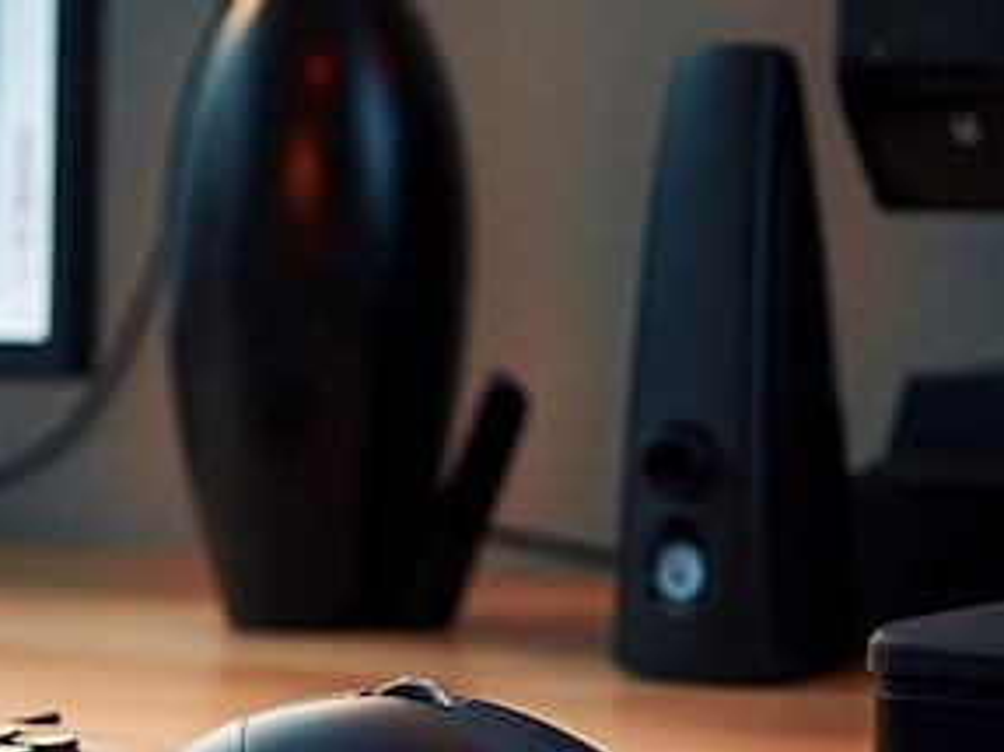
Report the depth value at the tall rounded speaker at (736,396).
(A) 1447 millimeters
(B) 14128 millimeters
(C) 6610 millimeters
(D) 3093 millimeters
(A) 1447 millimeters
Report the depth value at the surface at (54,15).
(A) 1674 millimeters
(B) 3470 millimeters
(A) 1674 millimeters
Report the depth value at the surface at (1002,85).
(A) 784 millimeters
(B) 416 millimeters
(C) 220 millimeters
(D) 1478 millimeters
(D) 1478 millimeters
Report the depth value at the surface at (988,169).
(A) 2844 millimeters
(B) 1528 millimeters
(B) 1528 millimeters
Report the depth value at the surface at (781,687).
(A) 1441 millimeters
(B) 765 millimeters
(A) 1441 millimeters
